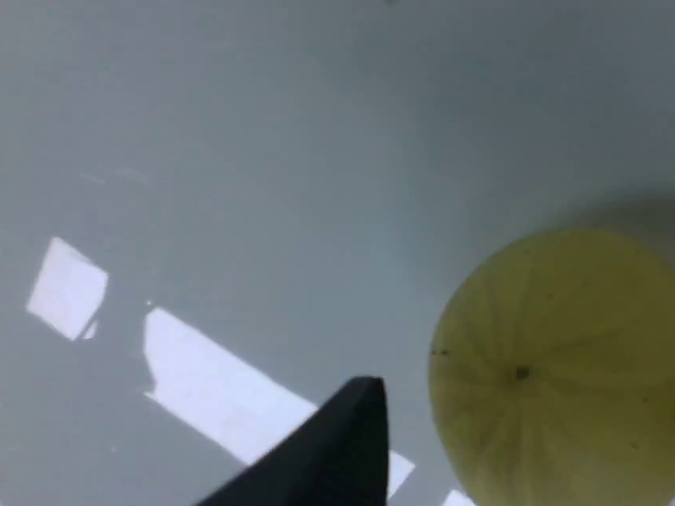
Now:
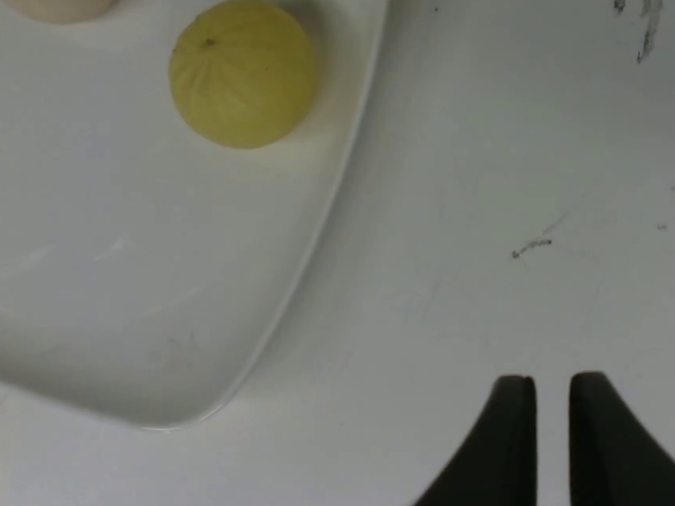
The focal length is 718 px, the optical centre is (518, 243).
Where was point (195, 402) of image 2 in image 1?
out of view
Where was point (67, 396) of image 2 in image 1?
out of view
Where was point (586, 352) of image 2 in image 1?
out of view
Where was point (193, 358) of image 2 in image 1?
out of view
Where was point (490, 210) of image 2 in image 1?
out of view
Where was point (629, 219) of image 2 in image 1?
out of view
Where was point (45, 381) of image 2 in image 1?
out of view
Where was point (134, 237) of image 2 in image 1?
out of view
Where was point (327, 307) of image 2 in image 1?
out of view
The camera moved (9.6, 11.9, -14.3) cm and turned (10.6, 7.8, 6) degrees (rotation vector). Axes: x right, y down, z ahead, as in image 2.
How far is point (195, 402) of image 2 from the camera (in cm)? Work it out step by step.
Same point in image 1: out of view, so can't triangulate
Depth ≈ 27.7 cm
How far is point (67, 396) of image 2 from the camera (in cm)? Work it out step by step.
Same point in image 1: out of view, so can't triangulate
Depth ≈ 28.7 cm
